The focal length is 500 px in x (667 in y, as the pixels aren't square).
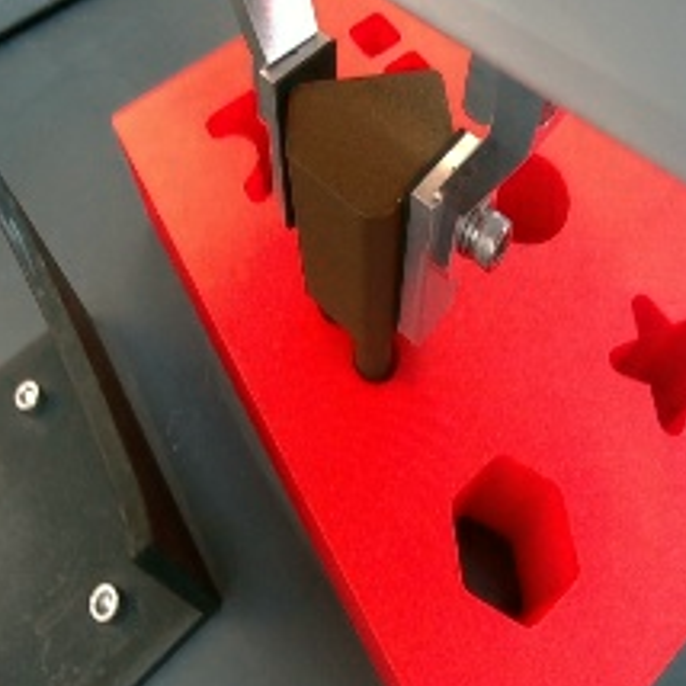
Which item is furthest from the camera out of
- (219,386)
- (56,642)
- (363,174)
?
(219,386)

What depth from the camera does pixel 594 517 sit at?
0.139 metres

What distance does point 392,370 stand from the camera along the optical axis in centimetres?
15.6

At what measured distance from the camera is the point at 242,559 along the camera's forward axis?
0.595 ft

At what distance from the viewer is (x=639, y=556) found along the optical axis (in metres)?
0.135

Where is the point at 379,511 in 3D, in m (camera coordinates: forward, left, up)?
(0.140, -0.010, -0.035)

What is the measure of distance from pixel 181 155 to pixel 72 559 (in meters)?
0.119

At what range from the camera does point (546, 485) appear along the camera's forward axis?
14.5 centimetres

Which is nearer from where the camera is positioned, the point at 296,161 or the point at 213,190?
the point at 296,161

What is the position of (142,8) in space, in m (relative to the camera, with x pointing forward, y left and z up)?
(0.303, 0.122, 0.153)

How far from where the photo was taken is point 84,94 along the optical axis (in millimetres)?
275

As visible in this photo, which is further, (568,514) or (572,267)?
(572,267)

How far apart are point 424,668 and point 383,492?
0.117 ft

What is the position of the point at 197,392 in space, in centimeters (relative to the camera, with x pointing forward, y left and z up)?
(20.6, 6.1, -1.6)

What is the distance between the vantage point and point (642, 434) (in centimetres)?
14.8

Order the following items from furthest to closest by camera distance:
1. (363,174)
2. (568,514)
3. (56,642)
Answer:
(56,642)
(568,514)
(363,174)

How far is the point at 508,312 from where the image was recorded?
0.164 meters

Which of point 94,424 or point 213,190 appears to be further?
point 213,190

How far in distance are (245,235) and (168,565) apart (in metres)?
0.088

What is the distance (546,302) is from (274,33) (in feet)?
0.344

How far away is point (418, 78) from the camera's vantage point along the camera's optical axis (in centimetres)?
13.4

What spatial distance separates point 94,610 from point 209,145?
0.133 metres

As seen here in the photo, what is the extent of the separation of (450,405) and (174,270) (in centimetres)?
14.0
